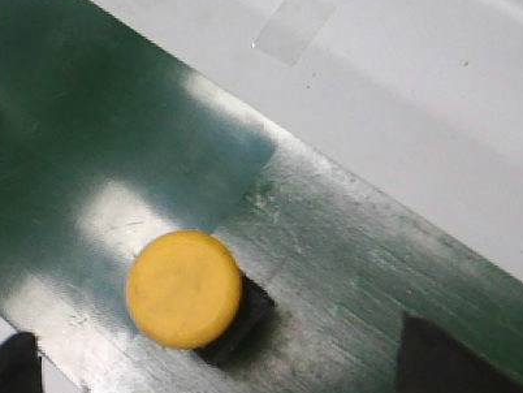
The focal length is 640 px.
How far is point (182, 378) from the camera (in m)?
0.27
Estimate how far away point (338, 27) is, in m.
0.38
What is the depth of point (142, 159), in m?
0.30
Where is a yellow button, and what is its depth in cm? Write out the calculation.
Location: (185, 276)
Edge pixels: (184, 230), (184, 348)
Size in pixels = 348 - 230 = 118 px
Physical size ≈ 3.9 cm
Distance = focal length * physical size / size in pixels = 640 * 3.9 / 118 = 21.2 cm
